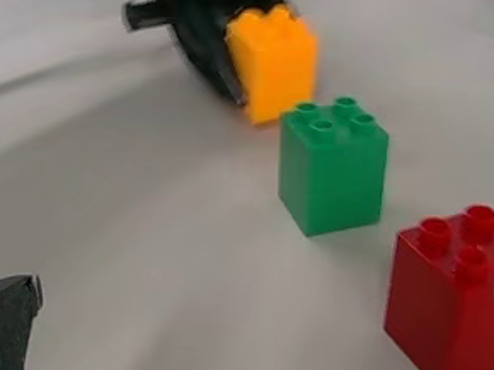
In this image, would the green cube at 336,147 be right or left of the red cube at 445,317?
[a] right [b] left
-> b
Seen in the photo, is the red cube at 445,317 positioned left or right of the orange-yellow cube at 275,46?
[a] left [b] right
-> b
For grasp planning: is the width of the green cube at 336,147 less than 2.2 cm?
[a] Yes [b] No
-> b
When the green cube at 336,147 is moved to the orange-yellow cube at 275,46, is the motion up or down in the image?
[a] up [b] down
-> a
To be at the red cube at 445,317, must the orange-yellow cube at 275,46 go farther from the camera or closer to it?
[a] closer [b] farther
-> a
